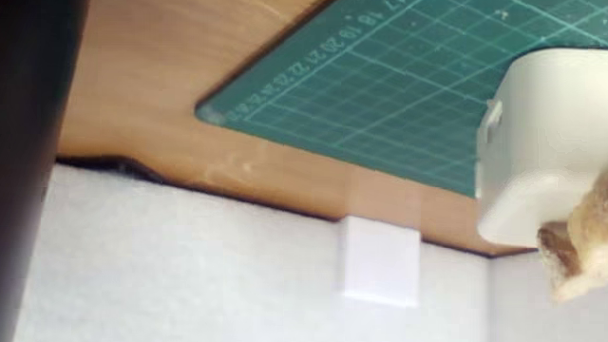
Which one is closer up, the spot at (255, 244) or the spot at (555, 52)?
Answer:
The spot at (555, 52).
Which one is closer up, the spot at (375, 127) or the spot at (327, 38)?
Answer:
The spot at (327, 38).
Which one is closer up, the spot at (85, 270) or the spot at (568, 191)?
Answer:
The spot at (568, 191).
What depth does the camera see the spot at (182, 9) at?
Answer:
30.2 centimetres.
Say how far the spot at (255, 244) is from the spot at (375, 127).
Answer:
18.7 centimetres.
